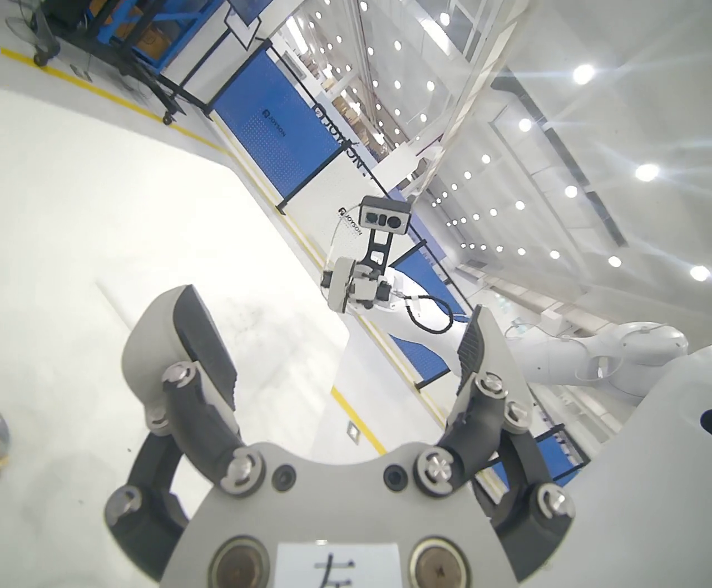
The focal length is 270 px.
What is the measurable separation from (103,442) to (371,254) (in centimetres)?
36.8

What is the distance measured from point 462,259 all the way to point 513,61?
12.181ft

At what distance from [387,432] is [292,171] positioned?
3.12 meters

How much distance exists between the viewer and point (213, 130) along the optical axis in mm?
3098

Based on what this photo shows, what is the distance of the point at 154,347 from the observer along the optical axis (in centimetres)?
7.8

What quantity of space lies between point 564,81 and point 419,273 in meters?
3.00

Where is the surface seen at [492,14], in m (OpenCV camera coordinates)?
(1.800, -3.446, 2.945)

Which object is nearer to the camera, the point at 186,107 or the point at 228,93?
the point at 186,107

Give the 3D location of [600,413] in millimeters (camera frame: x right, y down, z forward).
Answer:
(4218, 1973, 4097)

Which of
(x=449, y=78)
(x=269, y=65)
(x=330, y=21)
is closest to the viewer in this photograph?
(x=269, y=65)

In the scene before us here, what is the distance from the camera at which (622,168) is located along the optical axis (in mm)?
3114

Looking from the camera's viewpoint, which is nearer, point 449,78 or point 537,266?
point 449,78

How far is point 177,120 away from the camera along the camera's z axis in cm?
238.5

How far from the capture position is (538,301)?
5.45 m

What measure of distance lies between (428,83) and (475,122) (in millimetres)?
1099

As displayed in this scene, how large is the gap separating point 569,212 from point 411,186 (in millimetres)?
2825

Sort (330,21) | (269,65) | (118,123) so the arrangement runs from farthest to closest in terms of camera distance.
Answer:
(330,21) → (269,65) → (118,123)

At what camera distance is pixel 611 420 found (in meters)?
3.99

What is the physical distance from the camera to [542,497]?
0.06m

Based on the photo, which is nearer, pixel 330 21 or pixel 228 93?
pixel 228 93

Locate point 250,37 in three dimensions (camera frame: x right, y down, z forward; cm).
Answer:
(-91.7, -246.0, 238.7)

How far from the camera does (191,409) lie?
6.9 centimetres

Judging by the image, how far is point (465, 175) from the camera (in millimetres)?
5686
